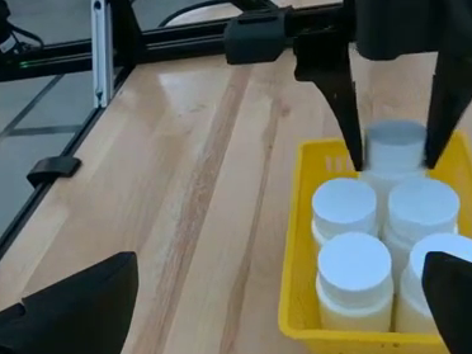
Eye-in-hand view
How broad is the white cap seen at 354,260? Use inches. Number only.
1.4

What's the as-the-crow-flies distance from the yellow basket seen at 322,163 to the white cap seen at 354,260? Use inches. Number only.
4.4

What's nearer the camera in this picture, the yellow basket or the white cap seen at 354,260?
white cap

